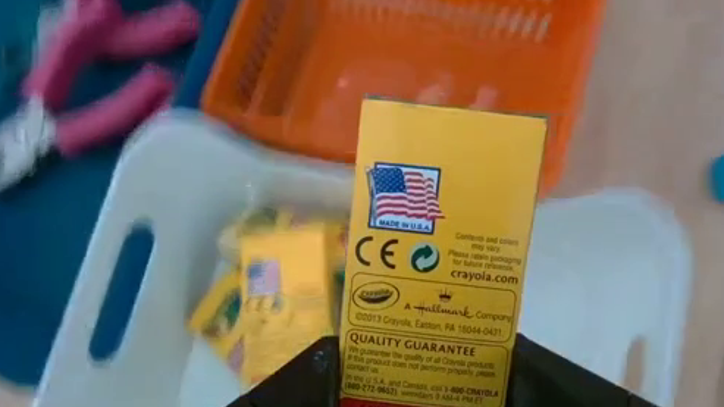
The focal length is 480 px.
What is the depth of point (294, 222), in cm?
20.6
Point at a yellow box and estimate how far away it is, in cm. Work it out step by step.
Position in the image: (448, 160)
Opposite edges: (342, 311), (516, 330)
Size in the image = √((516 - 342)² + (330 - 311)²) = 175 px
Physical size ≈ 3.5 cm
Depth = focal length × physical size / size in the image = 480 × 3.5 / 175 = 9.6 cm
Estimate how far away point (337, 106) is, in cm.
25.2
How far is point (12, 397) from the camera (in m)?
0.25
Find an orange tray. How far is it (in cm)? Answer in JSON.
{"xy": [491, 55], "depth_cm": 24.5}
